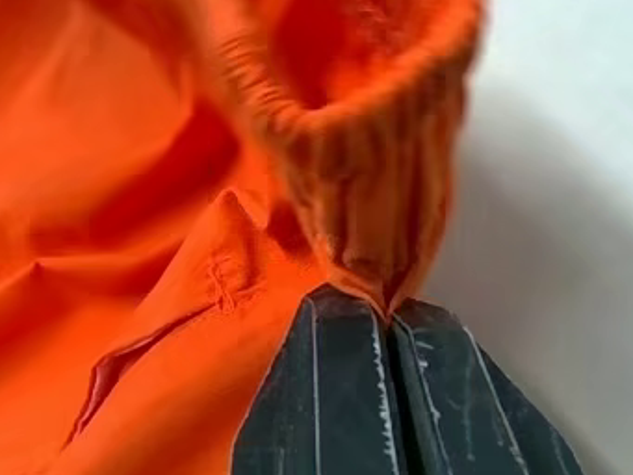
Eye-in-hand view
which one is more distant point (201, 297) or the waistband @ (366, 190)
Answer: Point (201, 297)
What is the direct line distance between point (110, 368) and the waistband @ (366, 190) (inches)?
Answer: Roughly 3.2 in
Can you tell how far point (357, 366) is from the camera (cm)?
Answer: Roughly 7.0 cm
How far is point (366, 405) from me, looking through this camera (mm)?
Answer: Roughly 66 mm
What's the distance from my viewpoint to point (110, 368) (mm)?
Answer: Roughly 137 mm
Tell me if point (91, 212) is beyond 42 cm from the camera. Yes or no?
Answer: No
